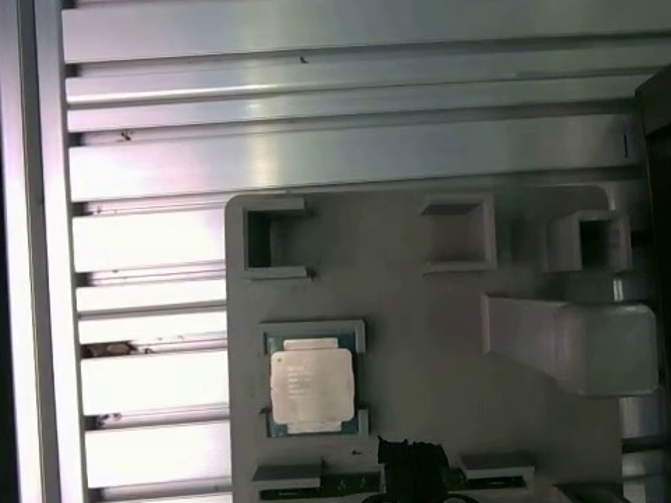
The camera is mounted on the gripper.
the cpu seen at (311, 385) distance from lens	29.0cm
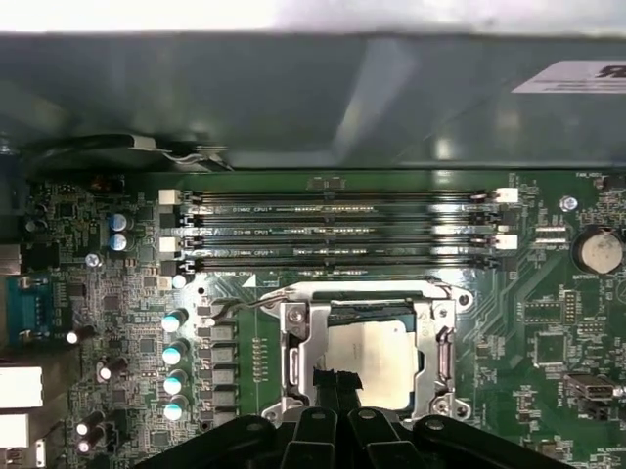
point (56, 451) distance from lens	18.0cm
